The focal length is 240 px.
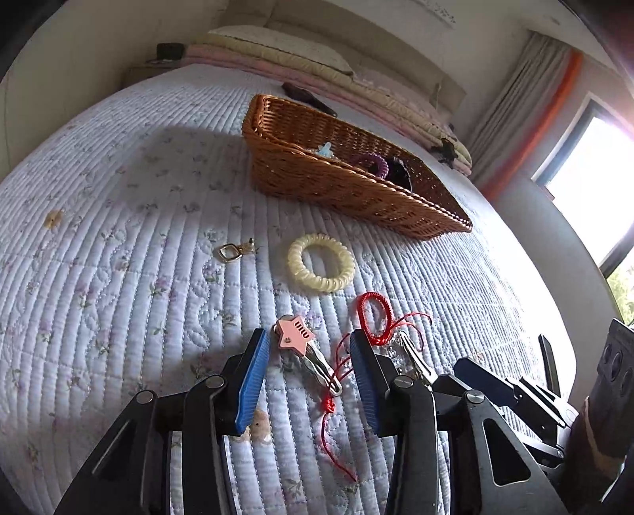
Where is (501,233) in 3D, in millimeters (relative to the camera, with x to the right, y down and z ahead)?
(738, -146, 734)

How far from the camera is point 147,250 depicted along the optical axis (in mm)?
134

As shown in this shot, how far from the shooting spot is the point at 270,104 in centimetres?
26.5

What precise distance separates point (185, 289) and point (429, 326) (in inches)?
7.89

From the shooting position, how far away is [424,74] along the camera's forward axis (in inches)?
48.56

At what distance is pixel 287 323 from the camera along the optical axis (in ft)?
0.433

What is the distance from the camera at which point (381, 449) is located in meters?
0.117

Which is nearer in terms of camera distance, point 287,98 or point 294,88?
point 287,98

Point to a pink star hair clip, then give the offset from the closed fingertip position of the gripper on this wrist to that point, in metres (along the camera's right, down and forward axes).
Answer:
(296, 335), offset (-0.009, 0.000, 0.001)

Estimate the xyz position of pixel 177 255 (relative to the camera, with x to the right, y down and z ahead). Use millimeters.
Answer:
(-88, -10, 143)

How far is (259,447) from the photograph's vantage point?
0.096m

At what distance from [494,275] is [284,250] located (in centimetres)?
41.9

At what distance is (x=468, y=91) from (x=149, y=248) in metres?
2.508

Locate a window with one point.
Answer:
(587, 173)

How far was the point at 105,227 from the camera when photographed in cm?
12.6

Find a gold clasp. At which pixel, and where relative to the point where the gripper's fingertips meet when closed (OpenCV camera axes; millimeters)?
(231, 252), offset (-56, -48, 34)

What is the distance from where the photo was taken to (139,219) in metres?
0.144

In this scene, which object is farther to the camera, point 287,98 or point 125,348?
point 287,98

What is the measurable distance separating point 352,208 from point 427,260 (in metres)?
0.119

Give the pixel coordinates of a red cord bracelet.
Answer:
[375, 314]

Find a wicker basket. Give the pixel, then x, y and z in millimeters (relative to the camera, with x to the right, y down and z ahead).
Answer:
(317, 177), at (4, -78, 193)

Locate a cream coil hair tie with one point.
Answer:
(321, 266)

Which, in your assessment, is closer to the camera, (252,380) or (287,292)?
(252,380)
